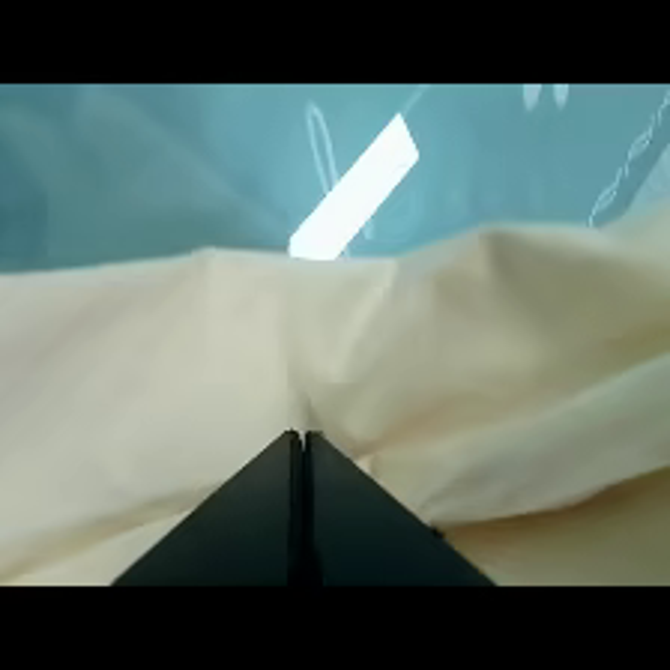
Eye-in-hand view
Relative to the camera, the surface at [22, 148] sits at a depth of 16.2 centimeters.
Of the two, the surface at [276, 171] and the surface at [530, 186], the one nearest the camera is the surface at [276, 171].
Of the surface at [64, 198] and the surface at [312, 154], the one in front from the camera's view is the surface at [64, 198].
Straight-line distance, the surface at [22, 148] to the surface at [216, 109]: 5.3 centimeters.
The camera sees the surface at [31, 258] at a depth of 17.1 centimeters.
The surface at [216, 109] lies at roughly 19.2 centimeters from the camera.
